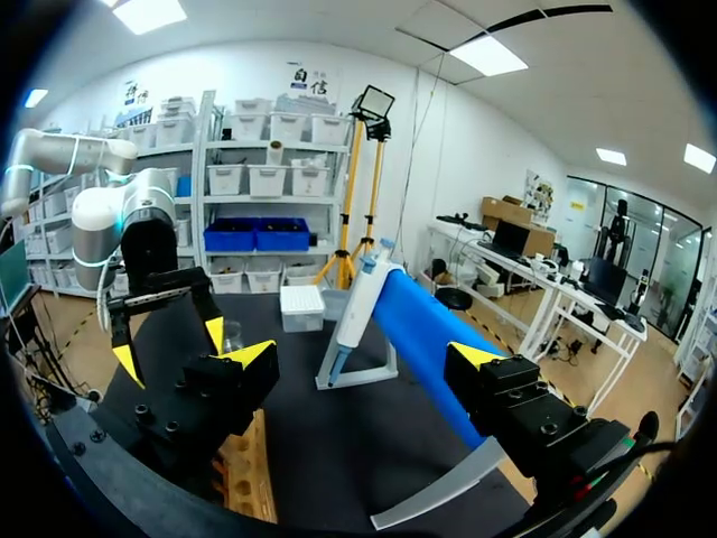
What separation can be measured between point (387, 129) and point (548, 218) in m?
4.251

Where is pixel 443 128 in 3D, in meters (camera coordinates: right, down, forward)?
(0.964, -1.626, 2.426)

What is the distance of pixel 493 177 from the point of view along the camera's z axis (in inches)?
115.59

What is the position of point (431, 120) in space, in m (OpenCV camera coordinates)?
(0.804, -1.671, 2.346)

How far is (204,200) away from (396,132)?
6.500 ft

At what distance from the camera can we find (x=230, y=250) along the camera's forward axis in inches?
63.47

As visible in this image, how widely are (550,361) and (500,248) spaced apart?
45.79 inches

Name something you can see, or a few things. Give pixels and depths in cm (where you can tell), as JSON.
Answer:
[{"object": "white tip box", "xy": [300, 308], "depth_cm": 54.0}, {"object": "stand", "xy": [391, 364], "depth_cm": 43.3}, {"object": "rack", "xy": [241, 472]}, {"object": "small clear beaker", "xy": [232, 334]}, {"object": "pipette", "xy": [361, 296], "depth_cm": 27.6}]

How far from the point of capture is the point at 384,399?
0.386 metres

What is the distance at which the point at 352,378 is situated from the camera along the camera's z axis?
418 mm

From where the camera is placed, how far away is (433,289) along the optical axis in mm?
2331

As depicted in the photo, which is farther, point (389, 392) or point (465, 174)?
point (465, 174)

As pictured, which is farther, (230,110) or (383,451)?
(230,110)

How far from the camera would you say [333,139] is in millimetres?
1643

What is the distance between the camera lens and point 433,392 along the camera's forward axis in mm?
173

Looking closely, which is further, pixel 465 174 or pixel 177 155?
pixel 465 174

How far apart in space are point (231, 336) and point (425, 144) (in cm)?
271.1

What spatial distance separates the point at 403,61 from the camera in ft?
6.273
